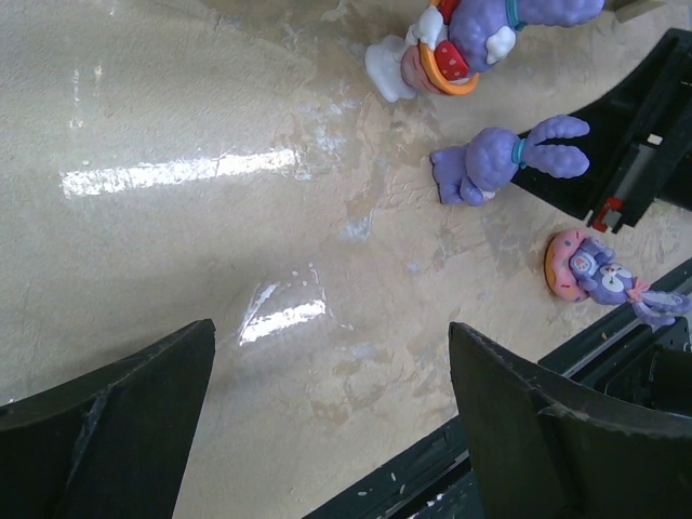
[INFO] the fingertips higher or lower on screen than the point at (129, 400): Higher
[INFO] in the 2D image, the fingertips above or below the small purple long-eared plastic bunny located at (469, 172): Below
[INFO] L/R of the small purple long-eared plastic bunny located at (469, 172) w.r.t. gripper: Right
